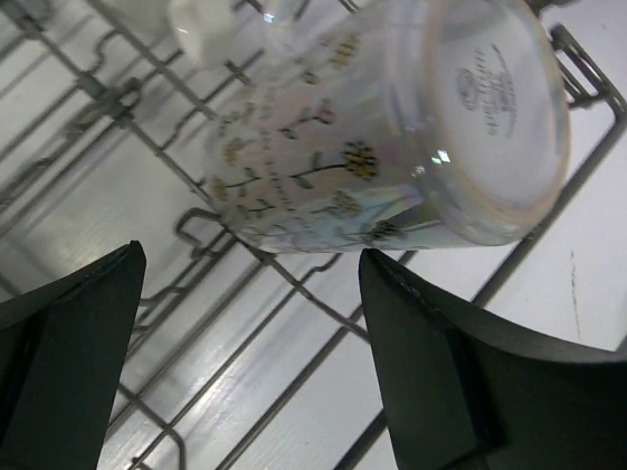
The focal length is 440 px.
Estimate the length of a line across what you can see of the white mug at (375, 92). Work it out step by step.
Real size ≈ 11.8 cm
Edges: (239, 92), (563, 92)
Apparent size = 563 − 239 = 324 px
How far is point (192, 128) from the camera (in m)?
0.283
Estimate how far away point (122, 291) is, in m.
0.129
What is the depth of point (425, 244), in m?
0.132
